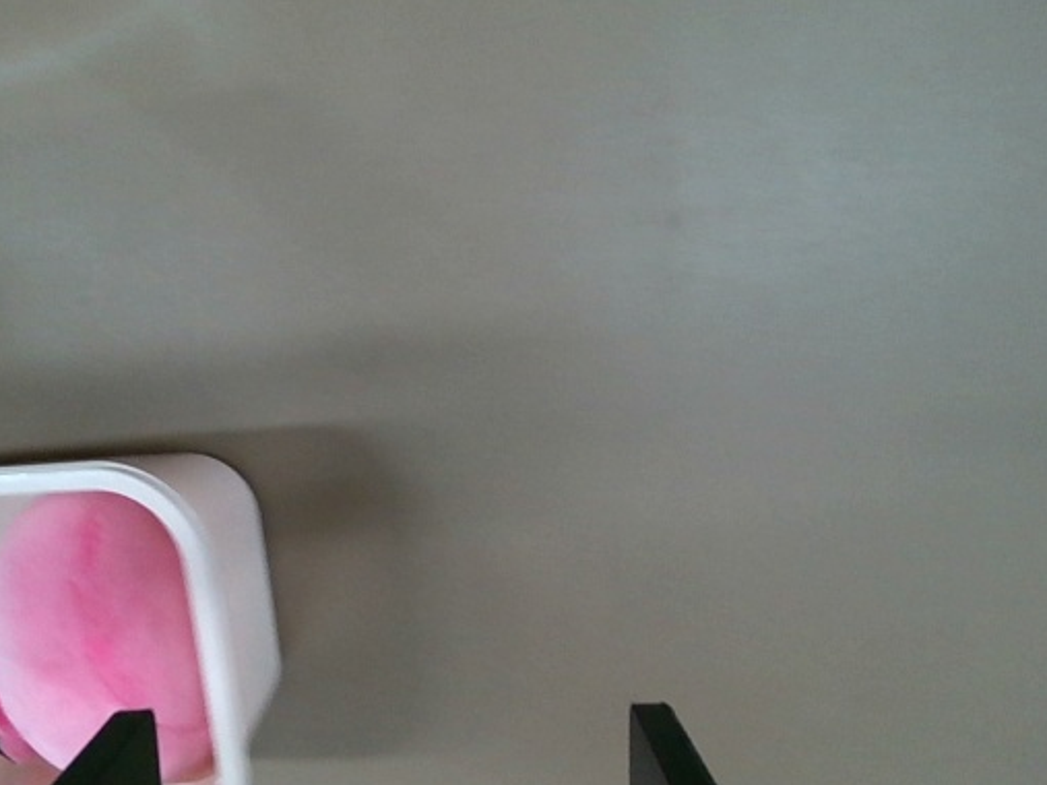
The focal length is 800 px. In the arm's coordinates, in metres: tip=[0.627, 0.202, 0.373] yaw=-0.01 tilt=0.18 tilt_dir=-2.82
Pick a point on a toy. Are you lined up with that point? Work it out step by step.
Toy: at (69, 633)
Spot straight below the gripper: (525, 421)
Error right in the image ~ -0.240 m
Error up in the image ~ -0.098 m
Image right, in the arm's axes = (cos(yaw), sin(yaw)) = (cos(-0.01), sin(-0.01)) = (1.000, -0.010)
Image up, in the arm's axes = (-sin(yaw), cos(yaw)) = (0.010, 1.000)
Move = error right * image right + error up * image up = -0.240 * (1.000, -0.010) + (-0.098) * (0.010, 1.000) = (-0.241, -0.096) m
Target = tip + move = (0.627, 0.202) + (-0.241, -0.096) = (0.386, 0.106) m
Length of the move = sqrt((-0.241)**2 + (-0.096)**2) = 0.259 m
Lined up (within 0.02 m)? 0.259 >= 0.02, so no
